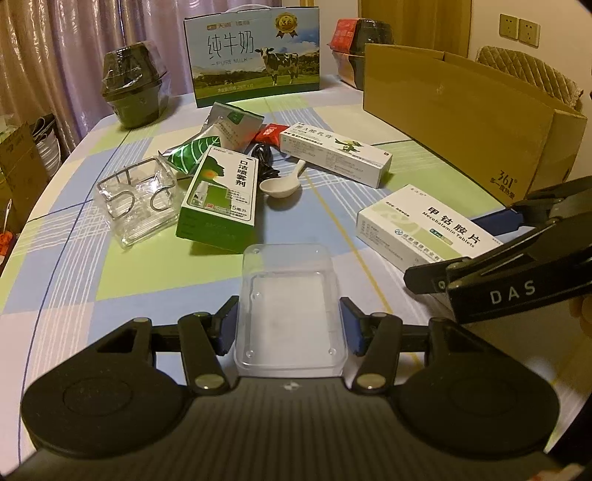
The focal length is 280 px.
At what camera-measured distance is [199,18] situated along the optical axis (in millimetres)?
385

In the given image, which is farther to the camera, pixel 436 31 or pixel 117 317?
pixel 436 31

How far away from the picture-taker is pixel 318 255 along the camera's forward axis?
6.51 inches

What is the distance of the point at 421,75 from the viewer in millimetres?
294

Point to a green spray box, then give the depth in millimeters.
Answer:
(221,192), 214 millimeters

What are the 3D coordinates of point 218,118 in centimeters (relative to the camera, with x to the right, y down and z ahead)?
(-8.8, -14.2, 30.9)

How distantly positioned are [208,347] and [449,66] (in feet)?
1.182

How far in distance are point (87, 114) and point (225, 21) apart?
125.0 centimetres

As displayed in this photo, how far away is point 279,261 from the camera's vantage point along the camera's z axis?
16.2cm

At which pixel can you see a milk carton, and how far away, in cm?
(255, 55), 47.1 cm

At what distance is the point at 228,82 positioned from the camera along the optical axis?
49.6cm

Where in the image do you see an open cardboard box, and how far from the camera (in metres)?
(463, 123), 0.265 metres

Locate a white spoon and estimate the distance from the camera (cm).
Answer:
[281, 185], 27.3 cm

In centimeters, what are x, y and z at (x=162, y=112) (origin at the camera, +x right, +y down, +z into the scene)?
(-28.1, -26.9, 51.6)

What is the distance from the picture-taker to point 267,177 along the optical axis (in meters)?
0.287

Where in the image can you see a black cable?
[262,158]

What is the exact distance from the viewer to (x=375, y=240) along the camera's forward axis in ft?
0.679

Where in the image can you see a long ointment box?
(333, 153)

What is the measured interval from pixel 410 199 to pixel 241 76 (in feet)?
1.494

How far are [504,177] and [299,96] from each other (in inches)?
17.13

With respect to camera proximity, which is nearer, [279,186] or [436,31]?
[279,186]

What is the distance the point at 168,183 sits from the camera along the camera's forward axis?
0.807 ft

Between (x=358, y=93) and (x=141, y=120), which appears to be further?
(x=358, y=93)
